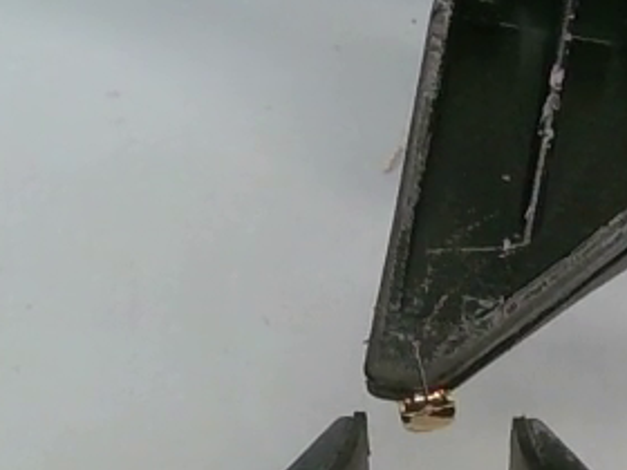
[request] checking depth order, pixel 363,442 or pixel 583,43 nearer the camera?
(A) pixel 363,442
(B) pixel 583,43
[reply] A
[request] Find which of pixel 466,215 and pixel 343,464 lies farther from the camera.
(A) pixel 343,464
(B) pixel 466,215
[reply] B
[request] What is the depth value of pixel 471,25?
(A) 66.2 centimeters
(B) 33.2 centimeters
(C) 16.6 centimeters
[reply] C
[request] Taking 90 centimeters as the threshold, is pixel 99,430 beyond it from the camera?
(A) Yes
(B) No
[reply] B
